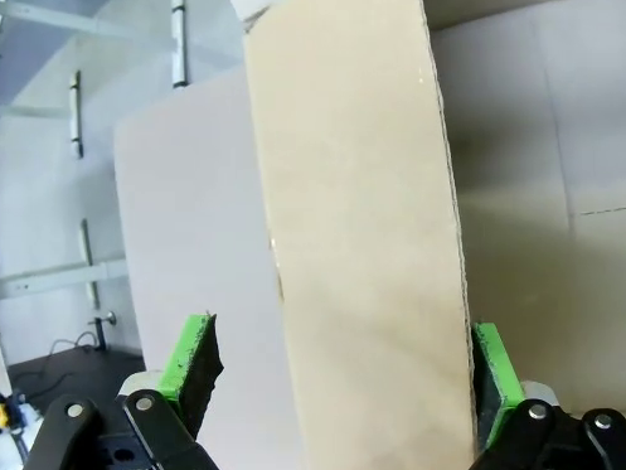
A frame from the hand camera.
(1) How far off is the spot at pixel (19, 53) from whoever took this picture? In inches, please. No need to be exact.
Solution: 109 in
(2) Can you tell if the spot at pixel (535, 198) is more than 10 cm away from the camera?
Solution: Yep
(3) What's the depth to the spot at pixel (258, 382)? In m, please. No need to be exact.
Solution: 0.39 m
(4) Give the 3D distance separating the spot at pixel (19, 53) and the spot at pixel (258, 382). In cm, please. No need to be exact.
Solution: 356 cm
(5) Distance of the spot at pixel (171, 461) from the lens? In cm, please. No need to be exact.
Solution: 8 cm
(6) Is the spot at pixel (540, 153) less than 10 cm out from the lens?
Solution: Nope
